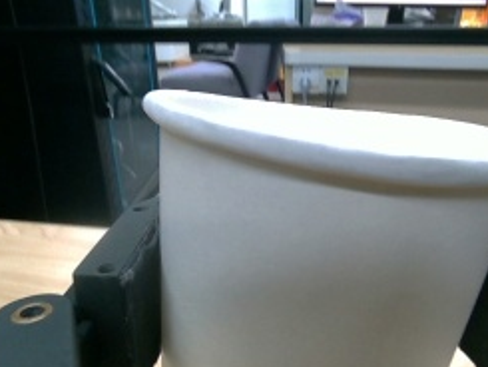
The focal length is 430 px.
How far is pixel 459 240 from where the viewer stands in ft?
0.188

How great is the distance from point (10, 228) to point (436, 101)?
49.14 inches

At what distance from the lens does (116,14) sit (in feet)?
5.281

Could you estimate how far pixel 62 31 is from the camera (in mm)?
1089

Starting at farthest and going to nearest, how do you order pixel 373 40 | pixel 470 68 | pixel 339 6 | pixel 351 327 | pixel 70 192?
pixel 339 6 > pixel 70 192 > pixel 470 68 > pixel 373 40 > pixel 351 327

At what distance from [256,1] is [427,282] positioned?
4872mm

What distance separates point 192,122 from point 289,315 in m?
0.030

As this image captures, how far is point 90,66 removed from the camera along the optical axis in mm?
1376

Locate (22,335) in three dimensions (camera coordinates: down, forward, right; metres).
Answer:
(0.021, 0.061, -0.031)

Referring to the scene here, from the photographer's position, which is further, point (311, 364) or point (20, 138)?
point (20, 138)

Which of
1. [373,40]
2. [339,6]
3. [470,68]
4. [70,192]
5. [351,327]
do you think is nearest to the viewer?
[351,327]

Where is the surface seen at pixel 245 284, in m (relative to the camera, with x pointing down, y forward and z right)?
(0.014, 0.061, 0.000)

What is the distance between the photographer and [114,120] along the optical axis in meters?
1.597

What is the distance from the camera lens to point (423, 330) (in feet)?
0.203

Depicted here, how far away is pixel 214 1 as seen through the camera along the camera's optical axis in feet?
15.016

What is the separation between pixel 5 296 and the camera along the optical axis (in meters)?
0.315

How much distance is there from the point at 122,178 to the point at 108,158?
7.33 inches

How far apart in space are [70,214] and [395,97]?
3.619 feet

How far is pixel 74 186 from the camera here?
1.427 meters

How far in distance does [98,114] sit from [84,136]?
8.7 centimetres

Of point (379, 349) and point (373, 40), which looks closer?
point (379, 349)

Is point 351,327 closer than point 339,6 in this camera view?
Yes

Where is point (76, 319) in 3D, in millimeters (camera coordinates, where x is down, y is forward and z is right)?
(22, 70, -27)
